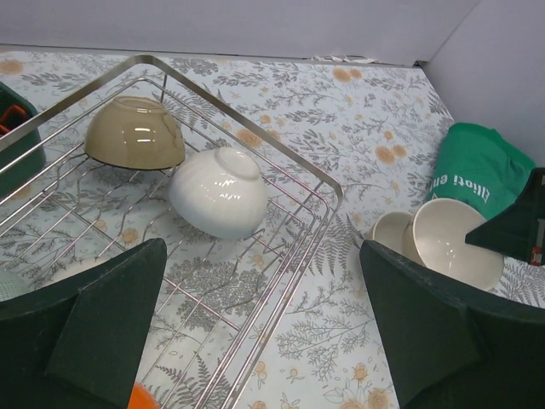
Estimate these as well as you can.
**Question:** Planning a pinch grasp: is the beige bowl at (133, 134) narrower than the 7.1 cm finger gap?
**Answer:** no

**Question:** What is the distance between the camera and the beige bowl at (133, 134)?
**Answer:** about 34.7 cm

**Question:** I need to know which of the dish rack and the white bowl at (218, 191) is farther from the camera.
**Answer:** the dish rack

**Question:** how wide the white bowl at (218, 191) is?
**Answer:** about 10.5 cm

**Question:** Give the 3D distance separating the white bowl at (218, 191) and the dish rack at (83, 209).
**Answer:** about 18.7 cm

